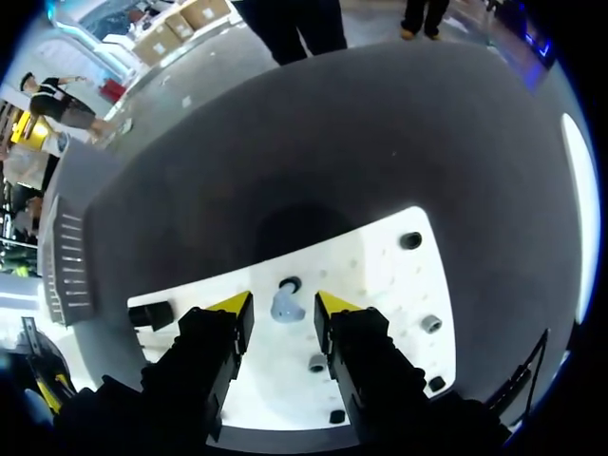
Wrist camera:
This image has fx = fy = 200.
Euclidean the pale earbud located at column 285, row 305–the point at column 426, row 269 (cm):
9.0
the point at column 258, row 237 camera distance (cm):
14.2
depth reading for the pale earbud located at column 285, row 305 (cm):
9.7
